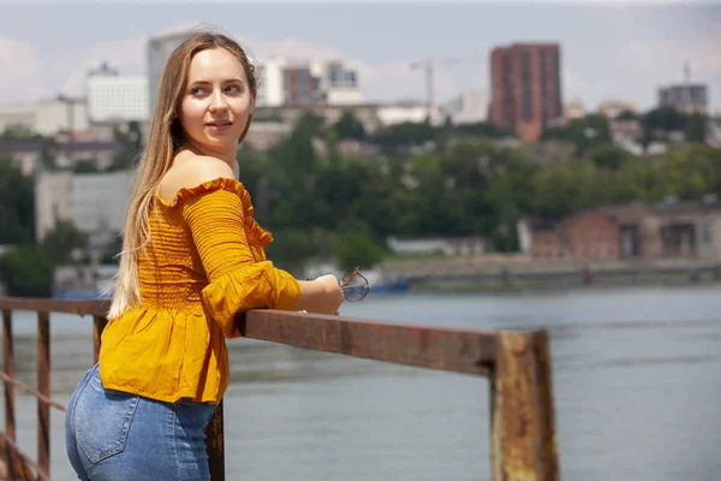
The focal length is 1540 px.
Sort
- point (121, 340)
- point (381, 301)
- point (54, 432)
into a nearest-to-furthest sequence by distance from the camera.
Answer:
point (121, 340) → point (54, 432) → point (381, 301)

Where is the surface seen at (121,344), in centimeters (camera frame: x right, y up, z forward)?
(-30, -13, 193)

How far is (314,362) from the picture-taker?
34.0 meters

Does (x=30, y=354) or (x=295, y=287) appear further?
(x=30, y=354)

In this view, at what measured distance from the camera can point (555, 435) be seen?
1.28m

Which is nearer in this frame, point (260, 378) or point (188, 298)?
point (188, 298)

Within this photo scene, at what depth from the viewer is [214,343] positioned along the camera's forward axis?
192cm

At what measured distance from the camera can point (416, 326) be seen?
4.70ft

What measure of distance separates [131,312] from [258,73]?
47cm

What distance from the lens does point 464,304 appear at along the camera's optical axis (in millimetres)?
73688

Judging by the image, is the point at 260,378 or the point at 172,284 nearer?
the point at 172,284

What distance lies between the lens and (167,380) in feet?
6.13

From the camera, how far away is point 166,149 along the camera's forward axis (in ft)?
6.60

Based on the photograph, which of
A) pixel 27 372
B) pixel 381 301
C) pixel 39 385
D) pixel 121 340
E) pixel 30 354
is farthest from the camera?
pixel 381 301

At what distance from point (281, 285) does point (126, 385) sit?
0.75 ft

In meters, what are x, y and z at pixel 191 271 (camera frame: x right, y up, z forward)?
(-0.21, -0.04, 1.96)

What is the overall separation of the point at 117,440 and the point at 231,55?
0.54 meters

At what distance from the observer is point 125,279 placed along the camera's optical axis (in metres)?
1.99

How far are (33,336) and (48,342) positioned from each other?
43.6 m

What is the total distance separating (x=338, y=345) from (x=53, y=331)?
51.5 meters

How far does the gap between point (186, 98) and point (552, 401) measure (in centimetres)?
92

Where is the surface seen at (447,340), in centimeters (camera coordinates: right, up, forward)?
(8, -9, 139)

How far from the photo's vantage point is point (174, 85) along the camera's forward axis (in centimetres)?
203
